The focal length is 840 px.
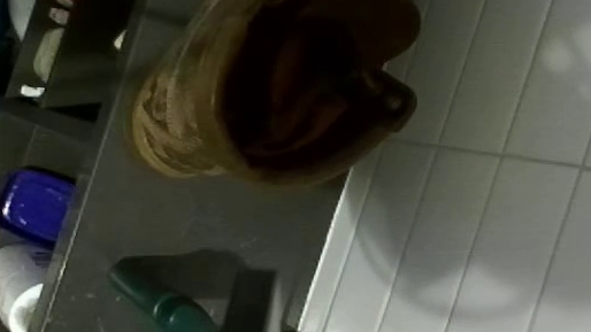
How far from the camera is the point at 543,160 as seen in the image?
1.708ft

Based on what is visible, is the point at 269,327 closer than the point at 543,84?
Yes

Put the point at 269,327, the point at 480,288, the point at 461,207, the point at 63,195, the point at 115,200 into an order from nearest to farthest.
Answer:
the point at 269,327 < the point at 480,288 < the point at 461,207 < the point at 115,200 < the point at 63,195

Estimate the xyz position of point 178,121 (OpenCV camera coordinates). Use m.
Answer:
(-0.073, -0.028, 0.545)

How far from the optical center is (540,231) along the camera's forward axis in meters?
0.502

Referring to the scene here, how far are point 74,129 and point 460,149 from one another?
13.62 inches

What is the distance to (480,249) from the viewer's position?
1.794 ft

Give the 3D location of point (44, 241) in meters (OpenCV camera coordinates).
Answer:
(-0.260, 0.080, 0.897)

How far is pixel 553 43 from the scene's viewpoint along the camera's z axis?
0.544 m

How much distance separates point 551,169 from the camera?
1.681ft

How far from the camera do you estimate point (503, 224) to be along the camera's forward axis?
0.535m

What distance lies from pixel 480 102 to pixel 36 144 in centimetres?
50.5

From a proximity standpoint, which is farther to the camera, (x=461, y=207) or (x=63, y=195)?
(x=63, y=195)

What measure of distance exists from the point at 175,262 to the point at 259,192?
8.7 cm

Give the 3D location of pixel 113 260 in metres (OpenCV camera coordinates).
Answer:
(-0.135, 0.071, 0.639)

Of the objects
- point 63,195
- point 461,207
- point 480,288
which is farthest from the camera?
point 63,195

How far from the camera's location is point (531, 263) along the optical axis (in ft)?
1.647

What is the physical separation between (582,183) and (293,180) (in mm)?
171

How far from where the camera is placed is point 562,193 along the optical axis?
49.7 cm

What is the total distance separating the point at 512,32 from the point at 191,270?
0.302m

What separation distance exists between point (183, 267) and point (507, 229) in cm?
26.3

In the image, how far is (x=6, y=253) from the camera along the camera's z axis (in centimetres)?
85.5
